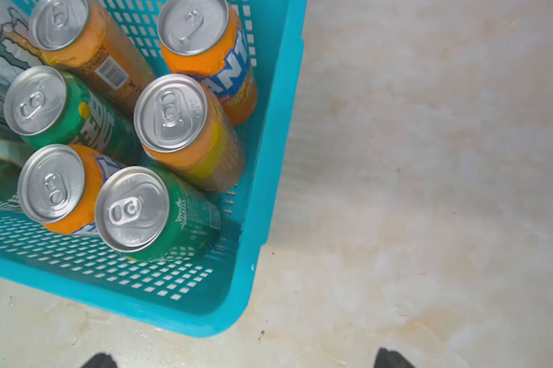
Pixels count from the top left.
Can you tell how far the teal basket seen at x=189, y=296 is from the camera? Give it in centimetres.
21.4

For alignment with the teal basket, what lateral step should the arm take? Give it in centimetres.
left 4.3

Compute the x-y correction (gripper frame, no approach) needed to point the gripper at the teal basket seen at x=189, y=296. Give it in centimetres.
left 4.3, down 7.4

